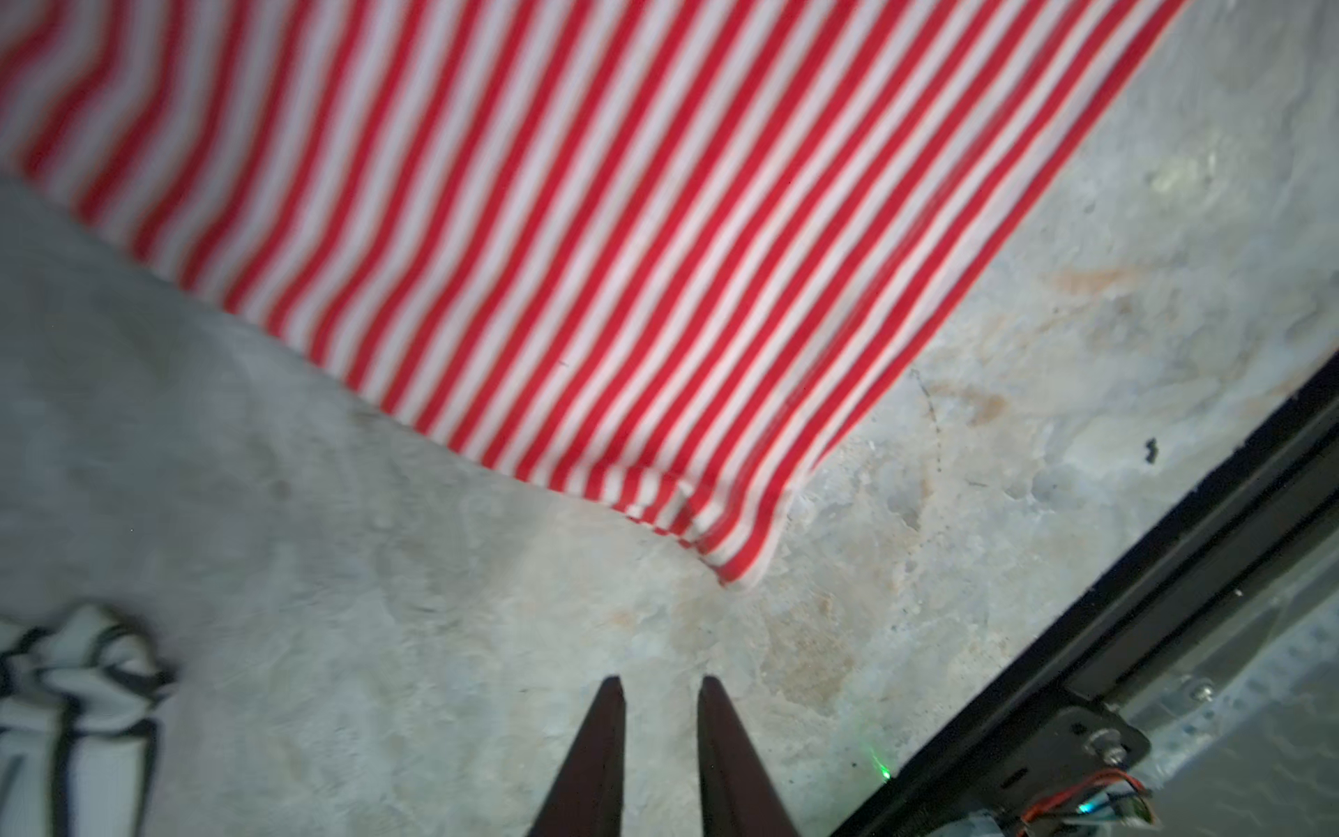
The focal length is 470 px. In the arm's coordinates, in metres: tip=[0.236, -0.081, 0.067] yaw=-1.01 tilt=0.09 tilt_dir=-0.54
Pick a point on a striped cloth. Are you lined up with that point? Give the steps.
Striped cloth: pixel (621, 234)
Going straight down, the gripper lands at: (648, 512)
Offset right in the picture ≈ -0.006 m
Offset up in the picture ≈ 0.077 m
Picture right, in the arm's axes = (cos(yaw), sin(yaw)) = (cos(-1.01), sin(-1.01)) = (0.532, -0.847)
Picture up, in the arm's axes = (-sin(yaw), cos(yaw)) = (0.847, 0.532)
Move = offset right × picture right + offset up × picture up = -0.006 × (0.532, -0.847) + 0.077 × (0.847, 0.532) = (0.062, 0.046) m
New position = tip + move = (0.236, -0.081) + (0.062, 0.046) = (0.298, -0.035) m
Distance to move = √(0.062² + 0.046²) = 0.077 m
Lined up (within 0.02 m)? 0.077 ≥ 0.02, so no
